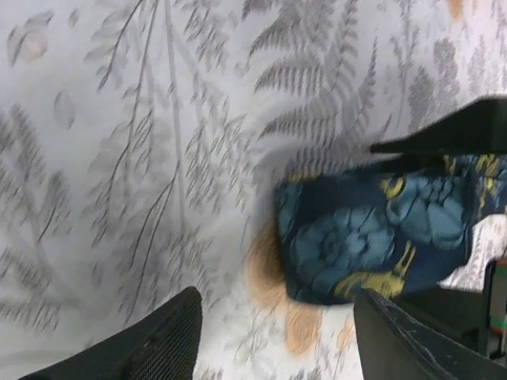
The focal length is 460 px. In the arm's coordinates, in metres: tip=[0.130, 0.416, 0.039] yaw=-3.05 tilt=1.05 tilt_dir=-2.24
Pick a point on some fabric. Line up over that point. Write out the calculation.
Fabric: at (377, 219)
Where the gripper would land: (211, 276)
Error right in the picture ≈ 0.041 m
Error up in the picture ≈ 0.020 m
Picture right, in the arm's axes = (cos(yaw), sin(yaw)) = (cos(-3.05), sin(-3.05)) = (-0.996, -0.091)
Picture up, in the arm's axes = (-sin(yaw), cos(yaw)) = (0.091, -0.996)
Move = error right · picture right + error up · picture up = 0.041 · (-0.996, -0.091) + 0.020 · (0.091, -0.996) = (-0.039, -0.024) m
Target = tip + move = (0.130, 0.416) + (-0.039, -0.024) = (0.091, 0.392) m
Length of the move = √((-0.039)² + (-0.024)²) = 0.046 m
Lined up to begin with (within 0.02 m)? 0.046 ≥ 0.02, so no
